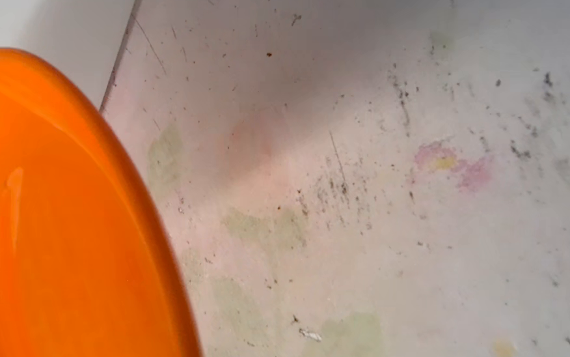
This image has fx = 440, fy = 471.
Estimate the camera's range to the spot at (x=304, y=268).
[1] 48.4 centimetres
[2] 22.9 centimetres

[2] 22.9 centimetres

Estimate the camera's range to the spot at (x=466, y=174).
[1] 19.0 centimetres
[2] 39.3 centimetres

[1] 19.0 centimetres

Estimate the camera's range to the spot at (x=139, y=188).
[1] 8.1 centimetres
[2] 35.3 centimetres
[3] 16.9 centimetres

[1] 8.1 centimetres

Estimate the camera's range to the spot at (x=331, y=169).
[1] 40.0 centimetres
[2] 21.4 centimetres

[2] 21.4 centimetres

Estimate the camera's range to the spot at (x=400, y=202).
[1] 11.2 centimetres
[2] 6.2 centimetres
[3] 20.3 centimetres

[3] 20.3 centimetres

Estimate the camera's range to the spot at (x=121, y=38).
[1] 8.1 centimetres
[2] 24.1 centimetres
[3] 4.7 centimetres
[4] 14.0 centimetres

[2] 24.1 centimetres

